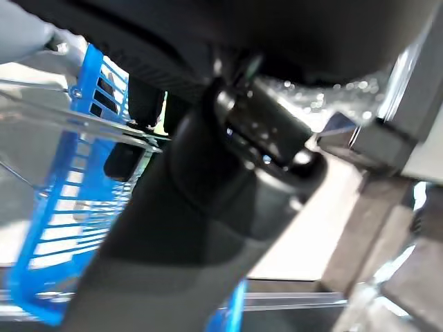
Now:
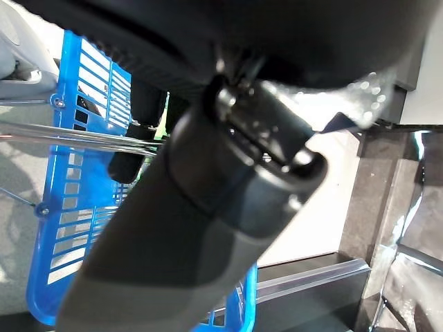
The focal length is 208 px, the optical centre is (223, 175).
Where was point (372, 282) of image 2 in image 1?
[345, 318]
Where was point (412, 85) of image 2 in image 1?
[422, 137]
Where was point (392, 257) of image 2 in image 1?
[370, 298]
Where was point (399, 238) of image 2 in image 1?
[384, 282]
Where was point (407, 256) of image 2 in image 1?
[386, 301]
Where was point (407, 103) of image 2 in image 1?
[413, 154]
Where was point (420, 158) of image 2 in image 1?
[416, 209]
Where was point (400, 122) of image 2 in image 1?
[403, 170]
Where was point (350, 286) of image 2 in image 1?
[322, 317]
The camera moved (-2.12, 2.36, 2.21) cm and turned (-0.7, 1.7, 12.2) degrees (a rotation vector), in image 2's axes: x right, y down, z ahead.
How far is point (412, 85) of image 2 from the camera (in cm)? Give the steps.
In image 1: (422, 137)
Lens distortion: small
Without the rotation = (422, 137) rotated by (0.7, -1.7, -12.2) degrees = (399, 96)
Parallax in x = 399 - 412 = -13 px
Pixels from centre = 399 - 223 = 176 px
Depth = (focal length × move right - pixels from centre × move ahead) / parallax = (208 × (-2.12) - 176 × 2.21) / (-13) = (-440.96 - 388.96) / (-13) = -829.92 / (-13) = 63.8 cm
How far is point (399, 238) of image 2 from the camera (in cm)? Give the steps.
In image 1: (384, 282)
Lens distortion: small
Without the rotation = (384, 282) rotated by (0.7, -1.7, -12.2) degrees = (392, 242)
Parallax in x = 392 - 399 = -7 px, too small to triangulate
Estimated depth ≈ 83.9 cm
